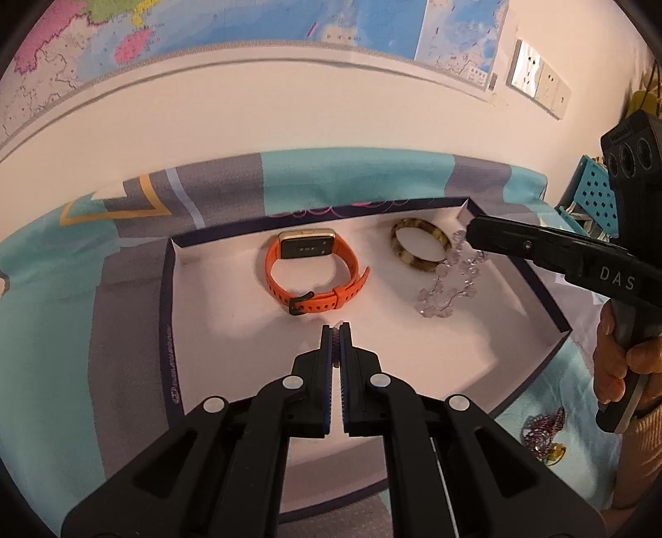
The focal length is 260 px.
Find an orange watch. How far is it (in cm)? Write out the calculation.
Location: (322, 241)
Edges: (278, 235), (342, 305)
Span in the image = sqrt((342 - 278)^2 + (305 - 235)^2) = 95 px
True span ≈ 6.7 cm
Distance = focal length * true span / span in the image = 260 * 6.7 / 95 = 18.3 cm
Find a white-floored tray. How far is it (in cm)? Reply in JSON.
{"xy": [238, 340], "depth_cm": 14.8}
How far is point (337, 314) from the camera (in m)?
0.171
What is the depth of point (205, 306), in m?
0.158
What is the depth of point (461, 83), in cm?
23.0
